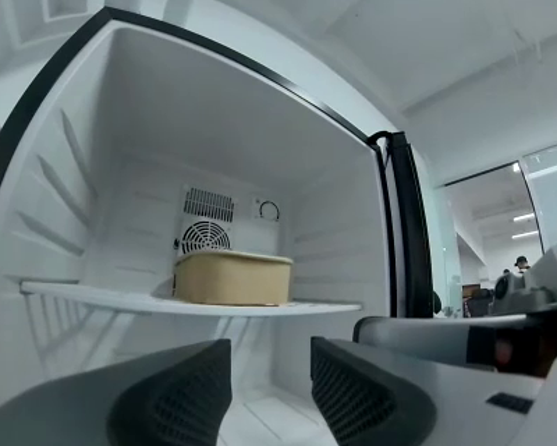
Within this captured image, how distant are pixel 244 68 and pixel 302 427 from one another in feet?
1.495

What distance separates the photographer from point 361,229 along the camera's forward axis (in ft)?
1.001

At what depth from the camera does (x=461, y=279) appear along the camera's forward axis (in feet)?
5.498

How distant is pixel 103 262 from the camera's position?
0.239 meters

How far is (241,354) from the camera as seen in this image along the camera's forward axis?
0.321 m

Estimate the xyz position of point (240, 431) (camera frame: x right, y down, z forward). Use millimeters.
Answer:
(-48, 278, 202)

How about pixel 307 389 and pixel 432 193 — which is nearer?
pixel 307 389

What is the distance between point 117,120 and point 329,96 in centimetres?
118.0

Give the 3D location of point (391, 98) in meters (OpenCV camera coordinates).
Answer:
(1.379, -1.527, 2.219)

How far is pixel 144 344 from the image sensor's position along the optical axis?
0.241m

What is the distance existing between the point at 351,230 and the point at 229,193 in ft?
0.747

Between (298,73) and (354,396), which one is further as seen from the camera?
(298,73)

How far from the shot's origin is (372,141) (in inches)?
12.52

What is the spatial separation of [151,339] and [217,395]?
0.247 m

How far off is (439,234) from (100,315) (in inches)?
89.09

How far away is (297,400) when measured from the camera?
0.283 m

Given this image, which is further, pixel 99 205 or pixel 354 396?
pixel 99 205

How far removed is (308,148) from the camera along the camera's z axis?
316 mm

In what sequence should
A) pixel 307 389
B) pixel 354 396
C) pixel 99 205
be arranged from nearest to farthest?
1. pixel 354 396
2. pixel 99 205
3. pixel 307 389

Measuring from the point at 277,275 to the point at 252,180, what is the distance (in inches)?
9.75

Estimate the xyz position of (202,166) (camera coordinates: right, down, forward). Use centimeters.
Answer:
(-13.3, -10.2, 35.5)

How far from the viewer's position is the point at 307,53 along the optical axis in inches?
45.51

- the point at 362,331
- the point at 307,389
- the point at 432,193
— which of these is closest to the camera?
the point at 362,331
